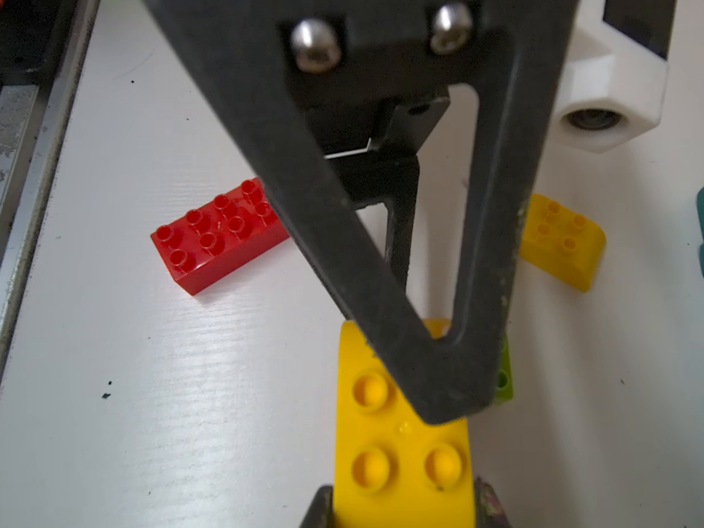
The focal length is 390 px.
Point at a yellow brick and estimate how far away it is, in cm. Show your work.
Position in the image: (404, 504)
Edges: (335, 454), (468, 452)
Size in the image = sqrt((468 - 335)^2 + (454 - 452)^2) = 133 px
Physical size: about 3.0 cm
Depth = focal length * physical size / size in the image = 390 * 3.0 / 133 = 8.8 cm
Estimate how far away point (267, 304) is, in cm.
21.4
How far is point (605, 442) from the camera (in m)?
0.200
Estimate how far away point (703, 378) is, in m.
0.215
